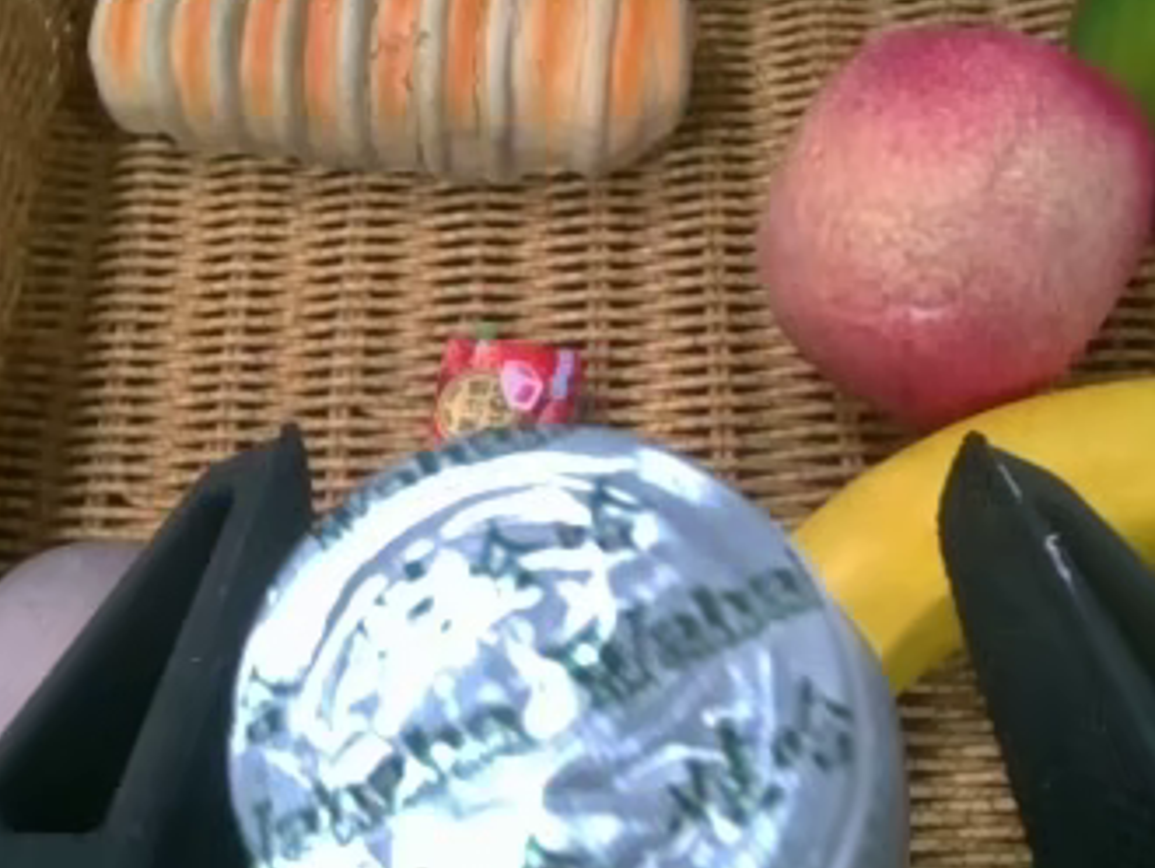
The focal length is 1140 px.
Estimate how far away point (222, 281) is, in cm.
28.3
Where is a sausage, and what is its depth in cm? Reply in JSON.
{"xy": [456, 47], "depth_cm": 25.3}
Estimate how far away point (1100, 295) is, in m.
0.208
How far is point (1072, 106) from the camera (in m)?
0.202
